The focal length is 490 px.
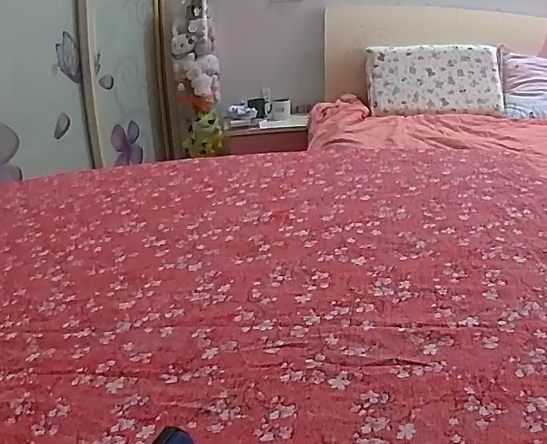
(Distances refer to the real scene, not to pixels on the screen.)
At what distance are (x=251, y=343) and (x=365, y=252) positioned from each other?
0.14m

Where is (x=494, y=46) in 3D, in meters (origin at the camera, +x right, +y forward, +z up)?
(1.101, 2.301, 0.970)

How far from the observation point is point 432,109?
2.25 meters

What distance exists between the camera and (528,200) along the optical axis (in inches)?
18.95

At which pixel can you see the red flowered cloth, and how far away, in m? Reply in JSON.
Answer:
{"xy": [277, 327], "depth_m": 0.306}

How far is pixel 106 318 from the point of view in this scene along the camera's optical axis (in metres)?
0.34

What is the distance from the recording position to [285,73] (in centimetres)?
261.1

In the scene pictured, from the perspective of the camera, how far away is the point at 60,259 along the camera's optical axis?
1.472ft

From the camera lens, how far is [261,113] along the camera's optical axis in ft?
8.29

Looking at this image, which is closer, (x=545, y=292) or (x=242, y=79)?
(x=545, y=292)

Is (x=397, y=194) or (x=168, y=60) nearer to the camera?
(x=397, y=194)

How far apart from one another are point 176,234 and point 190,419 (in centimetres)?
25.1

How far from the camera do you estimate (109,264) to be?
42.4cm

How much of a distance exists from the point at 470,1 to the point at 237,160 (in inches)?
88.66

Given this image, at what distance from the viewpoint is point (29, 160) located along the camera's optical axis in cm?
148.9

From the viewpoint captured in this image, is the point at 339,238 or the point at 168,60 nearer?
the point at 339,238

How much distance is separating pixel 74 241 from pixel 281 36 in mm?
2298

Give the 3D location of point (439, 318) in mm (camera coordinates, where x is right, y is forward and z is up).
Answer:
(105, 297, -62)
